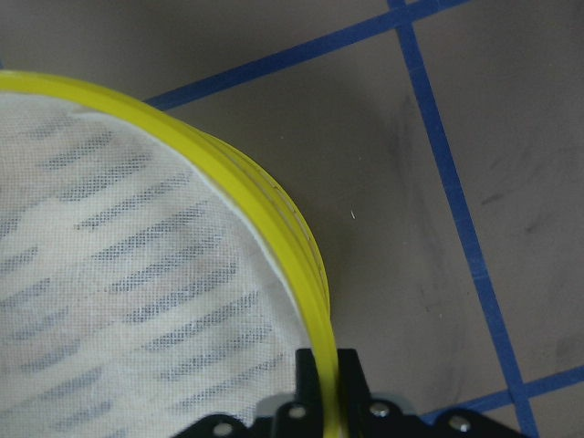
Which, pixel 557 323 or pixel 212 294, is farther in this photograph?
pixel 557 323

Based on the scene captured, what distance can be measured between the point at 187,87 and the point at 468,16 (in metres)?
0.170

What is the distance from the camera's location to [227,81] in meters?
0.252

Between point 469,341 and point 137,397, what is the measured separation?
7.49 inches

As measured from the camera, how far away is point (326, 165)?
0.830ft

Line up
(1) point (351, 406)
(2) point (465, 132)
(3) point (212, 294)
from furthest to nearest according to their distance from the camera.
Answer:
1. (2) point (465, 132)
2. (3) point (212, 294)
3. (1) point (351, 406)

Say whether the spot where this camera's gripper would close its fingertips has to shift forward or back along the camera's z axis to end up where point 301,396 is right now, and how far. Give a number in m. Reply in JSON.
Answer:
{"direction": "back", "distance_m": 0.037}

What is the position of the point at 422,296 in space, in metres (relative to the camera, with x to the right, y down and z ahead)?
(0.076, 0.049, 0.256)

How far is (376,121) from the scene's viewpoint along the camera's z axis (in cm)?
25.0

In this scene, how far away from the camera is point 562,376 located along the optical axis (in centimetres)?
25.7

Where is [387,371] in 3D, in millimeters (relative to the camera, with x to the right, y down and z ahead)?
(55, 96, 260)

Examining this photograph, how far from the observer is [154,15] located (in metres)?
0.250

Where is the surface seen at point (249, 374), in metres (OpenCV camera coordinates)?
(-0.019, 0.064, 0.171)

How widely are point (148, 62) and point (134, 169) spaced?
0.118 metres

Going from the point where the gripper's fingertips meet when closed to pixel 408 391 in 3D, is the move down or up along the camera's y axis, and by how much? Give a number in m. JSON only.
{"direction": "down", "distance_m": 0.048}

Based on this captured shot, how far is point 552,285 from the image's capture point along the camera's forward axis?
25.3cm

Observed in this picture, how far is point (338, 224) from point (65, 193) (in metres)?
0.147

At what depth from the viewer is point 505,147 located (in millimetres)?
248

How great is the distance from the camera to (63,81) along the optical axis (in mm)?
131

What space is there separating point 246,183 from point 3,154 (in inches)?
4.10

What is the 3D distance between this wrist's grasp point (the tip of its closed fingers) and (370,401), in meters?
0.045

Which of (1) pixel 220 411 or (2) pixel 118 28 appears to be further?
(2) pixel 118 28

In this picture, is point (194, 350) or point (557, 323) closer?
point (194, 350)

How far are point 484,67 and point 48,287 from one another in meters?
0.253

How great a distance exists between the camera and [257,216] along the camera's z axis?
0.132 m

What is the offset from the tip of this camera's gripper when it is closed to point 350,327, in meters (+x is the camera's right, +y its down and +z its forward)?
(0.022, 0.008, 0.100)

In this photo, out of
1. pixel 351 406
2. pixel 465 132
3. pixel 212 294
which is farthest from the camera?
pixel 465 132
